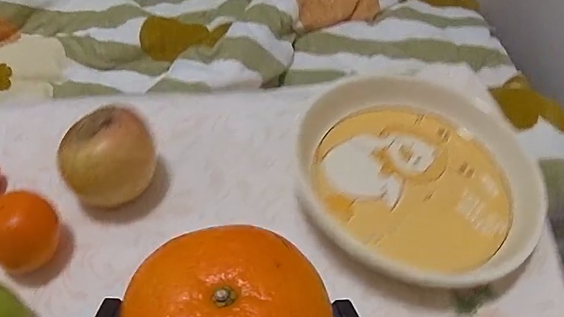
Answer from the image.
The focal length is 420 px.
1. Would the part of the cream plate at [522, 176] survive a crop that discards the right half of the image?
no
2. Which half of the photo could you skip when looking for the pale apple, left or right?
right
